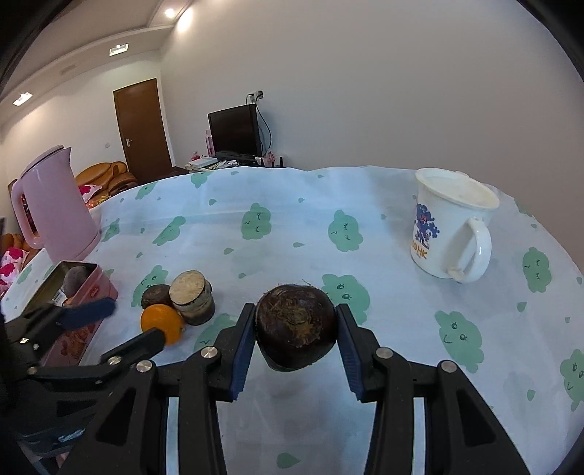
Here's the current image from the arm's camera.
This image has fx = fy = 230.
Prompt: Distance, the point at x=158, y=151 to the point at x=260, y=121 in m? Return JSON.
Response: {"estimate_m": 2.99}

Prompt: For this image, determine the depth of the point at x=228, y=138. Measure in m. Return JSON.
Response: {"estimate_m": 1.79}

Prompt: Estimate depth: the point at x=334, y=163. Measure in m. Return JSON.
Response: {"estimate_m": 1.35}

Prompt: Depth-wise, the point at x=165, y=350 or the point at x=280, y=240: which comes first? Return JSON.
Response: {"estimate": "point at x=165, y=350"}

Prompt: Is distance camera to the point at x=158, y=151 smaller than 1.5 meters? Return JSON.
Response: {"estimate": false}

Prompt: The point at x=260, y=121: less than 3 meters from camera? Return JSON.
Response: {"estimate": true}

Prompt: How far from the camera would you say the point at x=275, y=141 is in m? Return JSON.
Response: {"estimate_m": 1.61}

